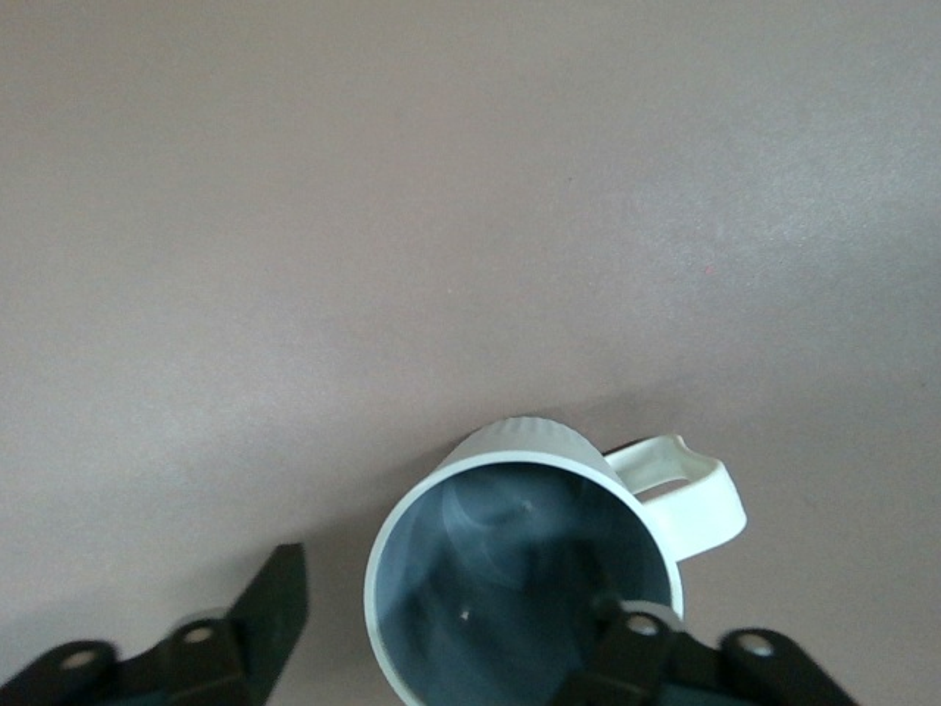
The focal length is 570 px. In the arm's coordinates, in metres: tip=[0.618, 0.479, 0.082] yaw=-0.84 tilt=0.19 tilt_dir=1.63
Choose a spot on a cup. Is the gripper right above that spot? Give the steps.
Cup: pixel (494, 565)
Going straight down, the gripper lands at: (462, 516)
Offset right in the picture: about 0.012 m
Offset up in the picture: about -0.018 m
Picture right, in the arm's axes = (cos(yaw), sin(yaw)) = (cos(-0.84), sin(-0.84)) = (0.667, -0.745)
Picture up, in the arm's axes = (-sin(yaw), cos(yaw)) = (0.745, 0.667)
Move = offset right * picture right + offset up * picture up = 0.012 * (0.667, -0.745) + (-0.018) * (0.745, 0.667) = (-0.005, -0.021) m
Target = tip + move = (0.618, 0.479) + (-0.005, -0.021) = (0.613, 0.458) m
Length of the move = sqrt((-0.005)^2 + (-0.021)^2) = 0.022 m
Lined up (within 0.02 m)? 0.022 >= 0.02, so no
